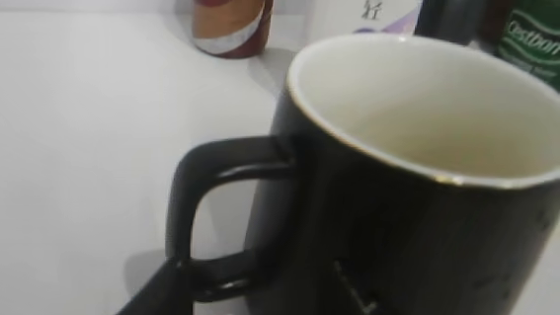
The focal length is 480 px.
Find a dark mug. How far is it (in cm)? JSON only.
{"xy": [396, 118], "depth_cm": 16.9}
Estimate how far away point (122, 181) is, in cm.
22.3
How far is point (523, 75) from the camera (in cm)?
14.7
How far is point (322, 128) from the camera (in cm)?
11.3
